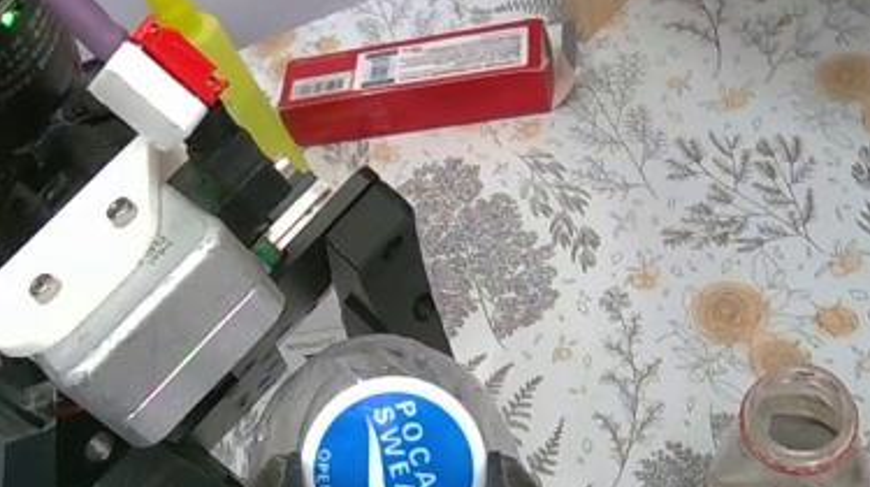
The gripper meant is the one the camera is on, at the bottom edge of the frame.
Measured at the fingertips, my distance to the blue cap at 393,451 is 1.0 cm.
